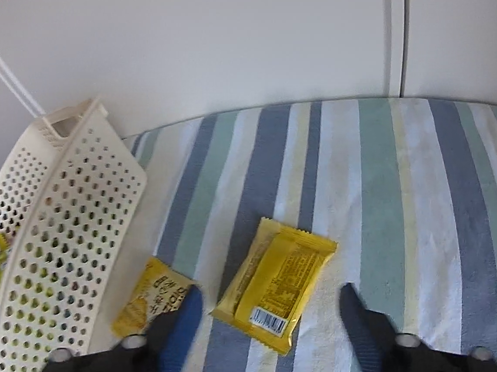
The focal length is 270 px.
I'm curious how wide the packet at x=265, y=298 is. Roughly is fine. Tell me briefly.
Somewhere near 5 centimetres.
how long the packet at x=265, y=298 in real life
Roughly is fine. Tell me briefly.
It comes to about 7 centimetres.
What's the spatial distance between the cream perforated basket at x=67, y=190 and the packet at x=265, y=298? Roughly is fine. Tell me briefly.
Just about 15 centimetres.
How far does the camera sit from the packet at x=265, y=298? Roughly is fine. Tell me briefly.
The packet at x=265, y=298 sits about 15 centimetres away.
